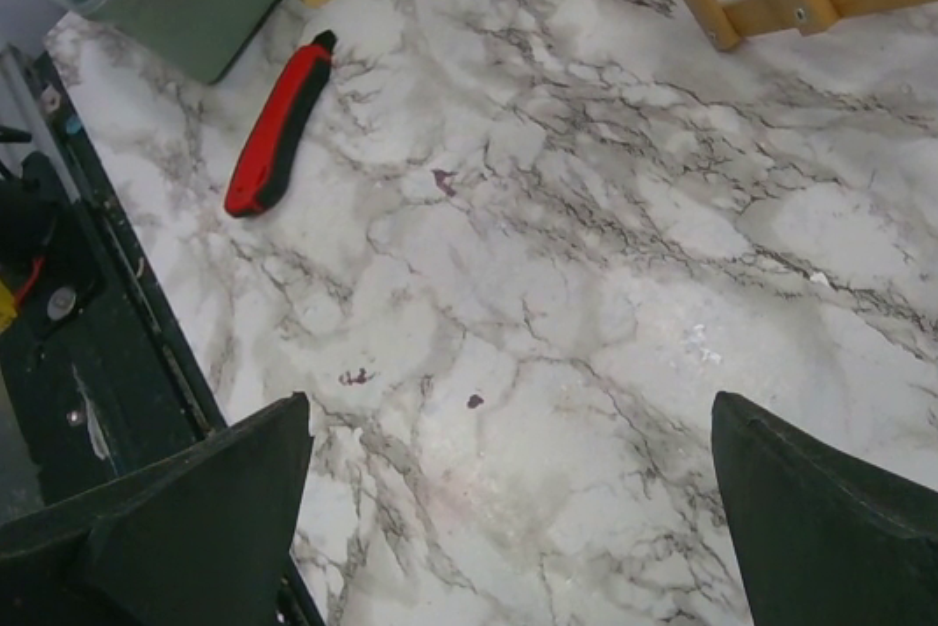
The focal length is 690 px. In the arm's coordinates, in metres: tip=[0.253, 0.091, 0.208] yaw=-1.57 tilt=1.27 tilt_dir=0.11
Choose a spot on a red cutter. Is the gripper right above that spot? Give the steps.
Red cutter: at (262, 176)
Spot straight below the gripper: (674, 510)
Gap right in the image ≈ -0.261 m
Gap up in the image ≈ 0.236 m
Image right, in the arm's axes = (cos(yaw), sin(yaw)) = (cos(-1.57), sin(-1.57)) = (0.001, -1.000)
Image up, in the arm's axes = (-sin(yaw), cos(yaw)) = (1.000, 0.001)
Move = gap right · image right + gap up · image up = -0.261 · (0.001, -1.000) + 0.236 · (1.000, 0.001) = (0.236, 0.261) m
Target = tip + move = (0.253, 0.091) + (0.236, 0.261) = (0.489, 0.352) m
Distance to move = √(0.236² + 0.261²) = 0.352 m
Lined up (within 0.02 m)? 0.352 ≥ 0.02, so no
